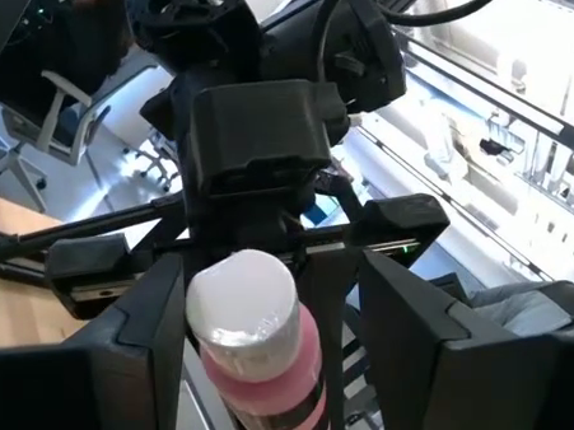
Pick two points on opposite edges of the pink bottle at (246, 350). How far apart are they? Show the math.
Actual span ≈ 3.1 cm
Edge pixels: (203, 365), (316, 326)
Span in pixels = √((316 - 203)² + (365 - 326)²) = 120 px
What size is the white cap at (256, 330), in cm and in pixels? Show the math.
Actual span ≈ 3.0 cm
Edge pixels: (221, 262), (278, 374)
Span in pixels = √((278 - 221)² + (374 - 262)²) = 126 px
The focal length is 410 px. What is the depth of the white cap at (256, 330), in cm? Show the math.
Depth = focal length · actual span / span in pixels = 410 · 3.0 / 126 = 9.8 cm
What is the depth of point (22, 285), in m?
0.581
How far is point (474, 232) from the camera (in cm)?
448.0
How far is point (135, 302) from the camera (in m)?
0.076
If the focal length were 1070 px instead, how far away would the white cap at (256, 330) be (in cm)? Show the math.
Depth = focal length · actual span / span in pixels = 1070 · 3.0 / 126 = 25.5 cm
